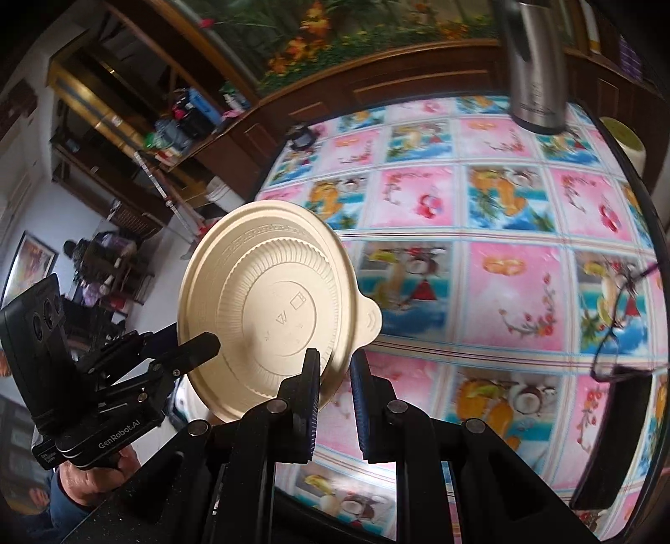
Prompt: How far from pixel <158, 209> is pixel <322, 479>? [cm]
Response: That's roughly 396.7 centimetres.

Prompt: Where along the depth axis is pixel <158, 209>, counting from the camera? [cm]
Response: The depth is 300.1 centimetres.

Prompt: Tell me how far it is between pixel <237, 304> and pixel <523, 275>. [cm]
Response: I'd say 30.3 centimetres.

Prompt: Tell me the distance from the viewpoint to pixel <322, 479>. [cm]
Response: I'd estimate 24.3 centimetres.

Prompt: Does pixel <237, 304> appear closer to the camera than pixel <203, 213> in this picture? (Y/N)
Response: Y

